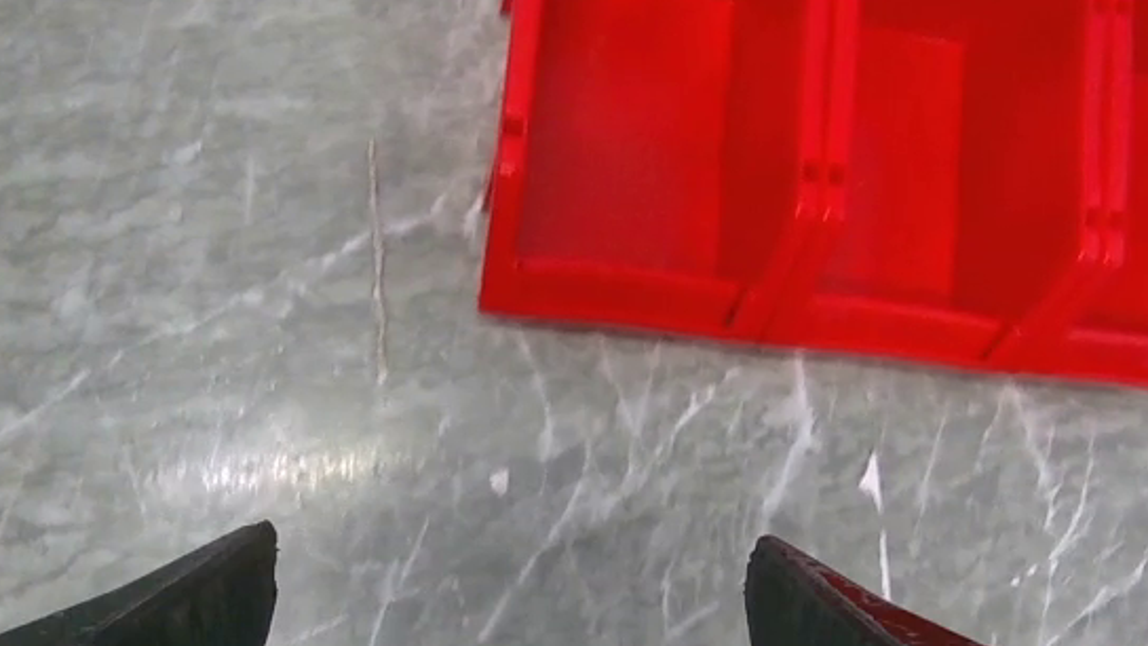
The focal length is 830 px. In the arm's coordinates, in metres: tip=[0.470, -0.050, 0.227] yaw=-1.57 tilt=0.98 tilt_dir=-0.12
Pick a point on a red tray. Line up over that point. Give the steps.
Red tray: at (752, 203)
Going straight down, the gripper lands at: (444, 530)
Gap right in the picture ≈ 0.123 m
Gap up in the picture ≈ 0.137 m
Picture right, in the arm's axes = (cos(yaw), sin(yaw)) = (cos(-1.57), sin(-1.57)) = (0.001, -1.000)
Picture up, in the arm's axes = (-sin(yaw), cos(yaw)) = (1.000, 0.001)
Move = gap right × picture right + gap up × picture up = 0.123 × (0.001, -1.000) + 0.137 × (1.000, 0.001) = (0.137, -0.123) m
New position = tip + move = (0.470, -0.050) + (0.137, -0.123) = (0.607, -0.173) m
Length of the move = √(0.137² + (-0.123)²) = 0.184 m
Lined up to begin with (within 0.02 m)? 0.184 ≥ 0.02, so no
